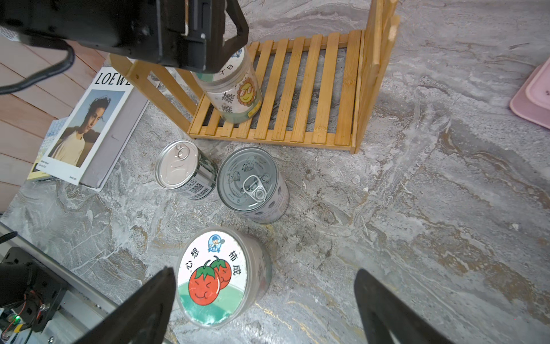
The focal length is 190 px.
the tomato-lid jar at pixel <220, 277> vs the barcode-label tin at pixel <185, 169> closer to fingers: the tomato-lid jar
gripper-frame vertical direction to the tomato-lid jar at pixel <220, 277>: down
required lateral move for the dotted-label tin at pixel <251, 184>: left
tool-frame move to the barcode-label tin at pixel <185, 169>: 4.6 inches left, 1.5 inches down, 7.4 inches forward
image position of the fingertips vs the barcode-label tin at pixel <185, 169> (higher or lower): lower
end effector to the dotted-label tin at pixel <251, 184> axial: 5.0 inches
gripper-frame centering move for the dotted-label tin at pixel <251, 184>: 0.6 inches left, 0.9 inches down
